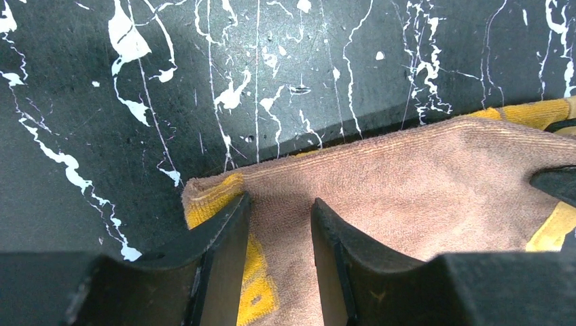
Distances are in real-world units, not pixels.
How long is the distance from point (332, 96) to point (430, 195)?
3.17 inches

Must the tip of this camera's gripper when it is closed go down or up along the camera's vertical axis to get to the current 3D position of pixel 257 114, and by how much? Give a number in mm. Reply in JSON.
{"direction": "up", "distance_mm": 44}

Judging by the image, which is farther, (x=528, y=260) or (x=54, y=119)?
(x=54, y=119)

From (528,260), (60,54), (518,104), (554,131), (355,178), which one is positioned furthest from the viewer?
(518,104)

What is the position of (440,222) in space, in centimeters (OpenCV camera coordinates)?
(9.4, 3.4, 17.4)

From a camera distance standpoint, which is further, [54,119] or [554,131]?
[554,131]

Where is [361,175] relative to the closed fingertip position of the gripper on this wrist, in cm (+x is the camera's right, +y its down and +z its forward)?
(4.3, -1.4, 0.3)

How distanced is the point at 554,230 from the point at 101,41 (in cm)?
27.7

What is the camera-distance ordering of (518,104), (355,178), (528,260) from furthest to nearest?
(518,104), (355,178), (528,260)

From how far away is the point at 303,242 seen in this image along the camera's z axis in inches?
6.19

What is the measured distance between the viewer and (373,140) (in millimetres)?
150

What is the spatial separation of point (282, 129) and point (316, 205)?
4.6cm

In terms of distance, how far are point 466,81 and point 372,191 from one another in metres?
0.094

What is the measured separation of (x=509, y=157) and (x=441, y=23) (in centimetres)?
8.3

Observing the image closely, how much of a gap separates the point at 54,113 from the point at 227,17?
8.4 cm

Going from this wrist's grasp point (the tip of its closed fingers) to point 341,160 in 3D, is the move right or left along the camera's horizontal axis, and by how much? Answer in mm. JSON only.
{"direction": "right", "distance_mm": 31}

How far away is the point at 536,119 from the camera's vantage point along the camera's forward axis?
0.178 m

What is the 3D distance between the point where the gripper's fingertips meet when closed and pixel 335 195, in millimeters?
30

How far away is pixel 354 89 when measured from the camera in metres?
0.157

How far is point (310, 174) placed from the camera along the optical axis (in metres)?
0.146

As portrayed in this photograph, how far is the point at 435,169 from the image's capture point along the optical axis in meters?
0.161

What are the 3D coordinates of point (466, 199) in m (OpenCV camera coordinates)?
(0.110, 0.020, 0.174)

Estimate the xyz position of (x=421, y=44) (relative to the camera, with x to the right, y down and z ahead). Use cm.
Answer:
(7.7, -6.7, 16.1)

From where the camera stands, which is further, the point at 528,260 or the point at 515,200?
the point at 515,200

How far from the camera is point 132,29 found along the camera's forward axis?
121 millimetres

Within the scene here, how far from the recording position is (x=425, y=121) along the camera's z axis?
17.7cm

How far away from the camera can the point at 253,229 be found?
5.82 inches
